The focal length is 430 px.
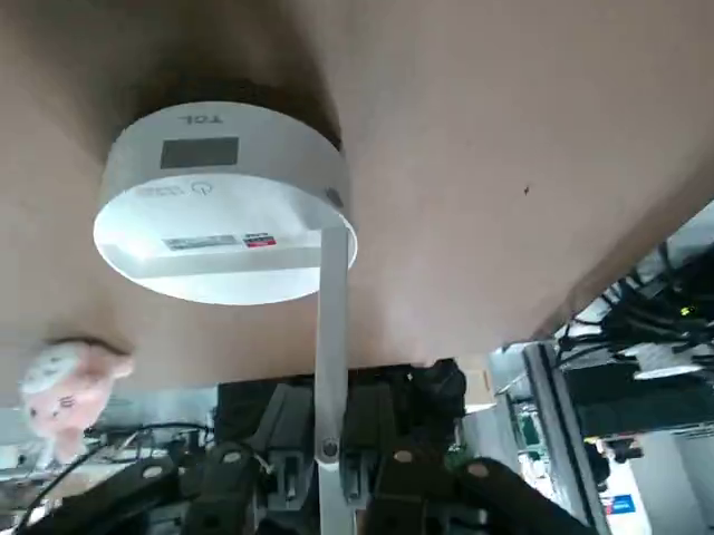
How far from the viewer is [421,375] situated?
3.373 ft

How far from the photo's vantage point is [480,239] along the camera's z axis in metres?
0.327

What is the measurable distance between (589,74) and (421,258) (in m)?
0.180

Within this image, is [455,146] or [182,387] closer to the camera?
[455,146]

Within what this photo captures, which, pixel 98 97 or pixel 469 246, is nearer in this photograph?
pixel 98 97

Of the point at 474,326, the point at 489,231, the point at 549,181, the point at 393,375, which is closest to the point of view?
the point at 549,181

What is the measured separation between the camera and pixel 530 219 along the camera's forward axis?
306 millimetres

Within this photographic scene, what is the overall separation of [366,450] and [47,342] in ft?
1.470

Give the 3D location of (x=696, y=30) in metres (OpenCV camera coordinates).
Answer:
(0.141, -0.101, 0.180)

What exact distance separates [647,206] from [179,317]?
0.399 m

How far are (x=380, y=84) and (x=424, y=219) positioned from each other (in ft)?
0.394

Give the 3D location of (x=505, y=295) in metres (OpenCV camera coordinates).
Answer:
(0.150, 0.025, 0.445)

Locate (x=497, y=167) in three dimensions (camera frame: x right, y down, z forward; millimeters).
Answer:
(79, -61, 250)

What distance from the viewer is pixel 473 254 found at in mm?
350

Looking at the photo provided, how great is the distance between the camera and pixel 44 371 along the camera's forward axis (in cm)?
40.5

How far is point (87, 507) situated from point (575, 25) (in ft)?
0.723

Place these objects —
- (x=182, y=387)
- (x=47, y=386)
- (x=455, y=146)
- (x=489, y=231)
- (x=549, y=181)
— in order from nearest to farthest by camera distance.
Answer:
(x=455, y=146), (x=549, y=181), (x=489, y=231), (x=47, y=386), (x=182, y=387)

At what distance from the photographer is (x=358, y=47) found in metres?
0.170

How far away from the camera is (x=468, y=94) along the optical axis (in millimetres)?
197

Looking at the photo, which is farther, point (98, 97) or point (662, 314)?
point (662, 314)

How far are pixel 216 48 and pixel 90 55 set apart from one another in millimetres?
47

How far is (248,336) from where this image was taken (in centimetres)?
47.5

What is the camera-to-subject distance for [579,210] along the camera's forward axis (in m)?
0.302
